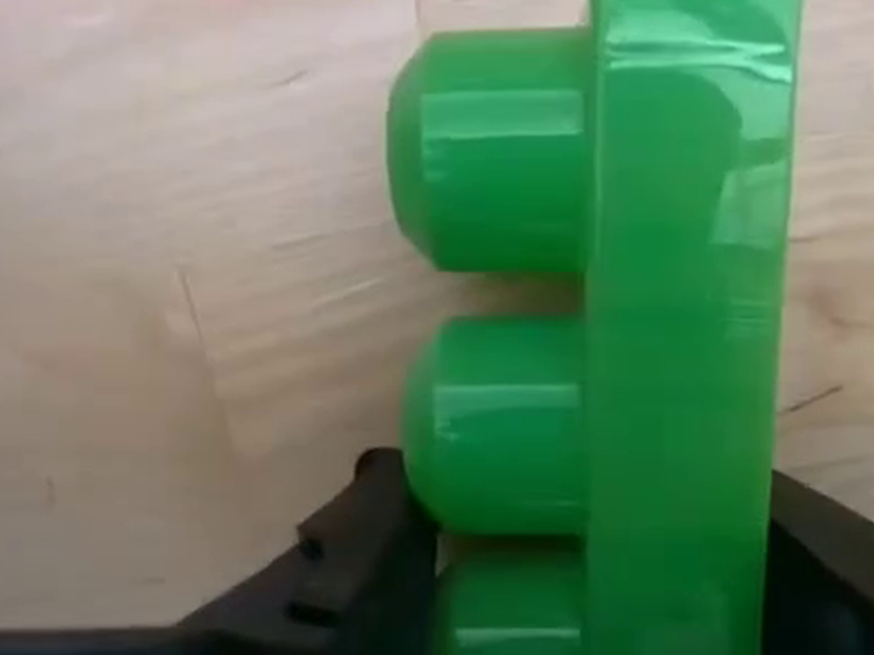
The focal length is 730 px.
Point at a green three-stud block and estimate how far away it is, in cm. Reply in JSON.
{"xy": [591, 139], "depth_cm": 6.7}
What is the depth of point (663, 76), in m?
0.065
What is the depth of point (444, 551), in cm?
9.1
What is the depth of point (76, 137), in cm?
9.6
